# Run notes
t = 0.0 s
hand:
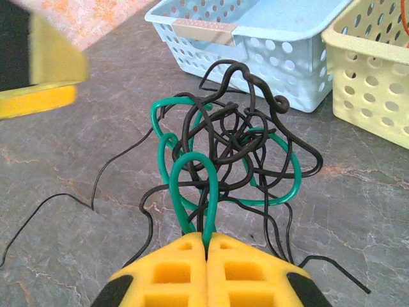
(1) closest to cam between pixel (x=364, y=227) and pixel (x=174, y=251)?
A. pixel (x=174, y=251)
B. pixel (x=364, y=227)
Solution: A.
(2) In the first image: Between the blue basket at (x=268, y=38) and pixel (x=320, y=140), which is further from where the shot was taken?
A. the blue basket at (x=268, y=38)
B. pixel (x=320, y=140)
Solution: B.
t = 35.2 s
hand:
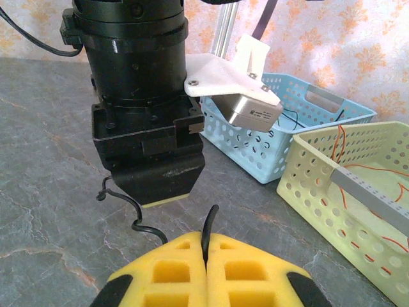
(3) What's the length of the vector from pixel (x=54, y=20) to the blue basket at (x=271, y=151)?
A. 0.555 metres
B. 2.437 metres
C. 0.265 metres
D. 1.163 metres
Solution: A.
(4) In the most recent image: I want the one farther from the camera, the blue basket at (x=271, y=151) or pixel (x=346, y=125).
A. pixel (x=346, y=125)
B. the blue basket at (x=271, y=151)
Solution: A.
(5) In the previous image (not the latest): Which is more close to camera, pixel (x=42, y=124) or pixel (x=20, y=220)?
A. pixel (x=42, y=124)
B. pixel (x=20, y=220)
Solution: B.
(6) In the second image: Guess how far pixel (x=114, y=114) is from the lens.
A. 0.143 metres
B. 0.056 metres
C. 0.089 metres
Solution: A.
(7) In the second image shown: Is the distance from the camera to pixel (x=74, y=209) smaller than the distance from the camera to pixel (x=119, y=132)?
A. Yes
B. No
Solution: B.
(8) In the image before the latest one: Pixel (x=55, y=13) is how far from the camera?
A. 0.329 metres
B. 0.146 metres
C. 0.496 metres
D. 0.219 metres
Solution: C.
